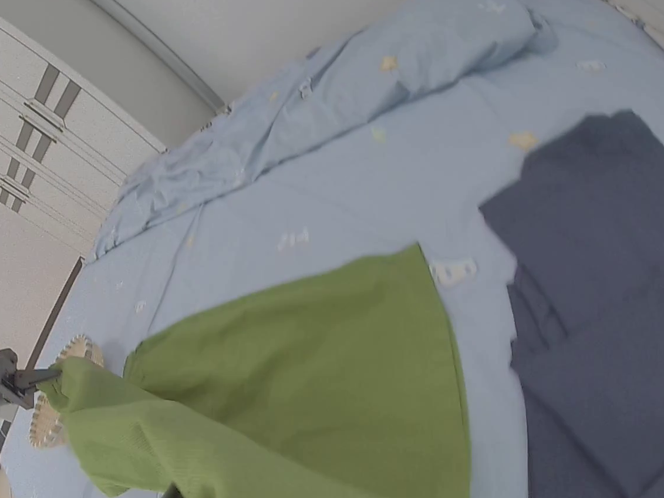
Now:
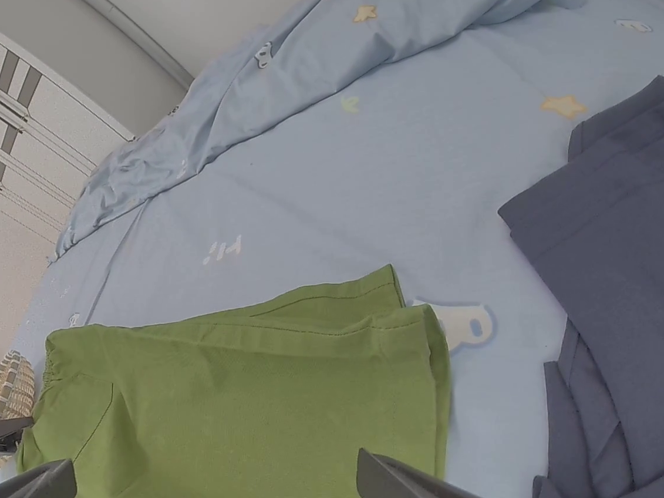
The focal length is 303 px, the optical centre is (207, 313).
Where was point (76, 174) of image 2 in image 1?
[106, 183]
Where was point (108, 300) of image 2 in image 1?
[182, 285]
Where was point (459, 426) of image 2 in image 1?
[465, 318]
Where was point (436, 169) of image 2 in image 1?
[441, 183]
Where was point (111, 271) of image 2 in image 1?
[176, 262]
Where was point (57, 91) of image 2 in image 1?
[94, 104]
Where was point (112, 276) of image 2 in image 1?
[179, 266]
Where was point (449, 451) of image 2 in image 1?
[461, 332]
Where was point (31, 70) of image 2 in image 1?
[71, 83]
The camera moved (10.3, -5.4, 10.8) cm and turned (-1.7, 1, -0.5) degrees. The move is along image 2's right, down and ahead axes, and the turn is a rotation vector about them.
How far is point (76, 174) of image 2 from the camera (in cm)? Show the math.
In image 1: (106, 183)
Lens distortion: too large to triangulate
Estimated depth ≈ 144.9 cm
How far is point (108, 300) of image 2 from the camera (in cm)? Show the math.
In image 1: (182, 285)
Lens distortion: small
Corrected for the turn = (182, 285) rotated by (1.7, -1, 0.5) degrees = (177, 276)
Parallax in x = 177 - 108 = 69 px
Pixels from centre = 177 - 207 = -30 px
Depth = (focal length × move right - pixels from centre × move ahead) / parallax = (303 × 10.3 - (-30) × 10.8) / 69 = (3120.9 - (-324)) / 69 = 3444.9 / 69 = 49.9 cm
